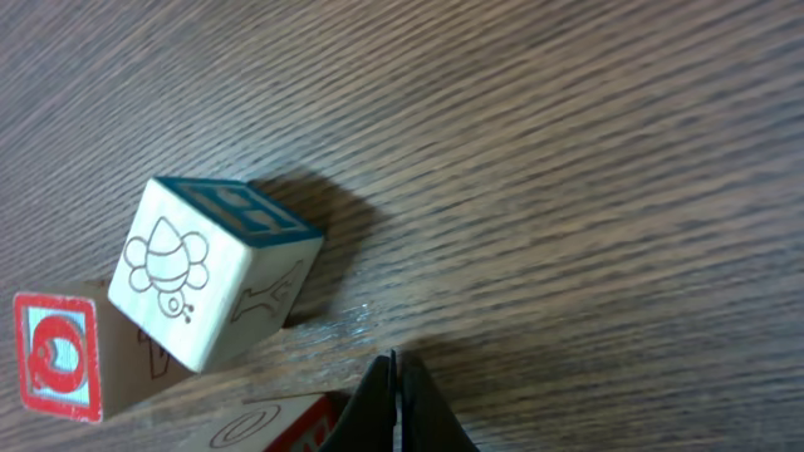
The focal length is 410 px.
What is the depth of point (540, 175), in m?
0.087
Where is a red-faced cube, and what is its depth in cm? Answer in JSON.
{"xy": [283, 425], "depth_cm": 9.1}
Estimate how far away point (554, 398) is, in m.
0.088
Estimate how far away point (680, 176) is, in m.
0.079
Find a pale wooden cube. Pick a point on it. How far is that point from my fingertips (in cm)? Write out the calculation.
Where the fingertips would meet: at (397, 374), depth ≈ 9.5 cm
Pale wooden cube: at (221, 249), depth ≈ 7.8 cm
Ahead = object depth - fingertip depth = 7.8 - 9.5 = -1.7 cm
Right of the fingertips ≈ -3.3 cm
Down from the fingertips ≈ -3.0 cm
Straight-line distance = √(ahead² + right² + down²) = √((-1.7)² + (-3.3)² + (-3.0)²) = 4.8 cm
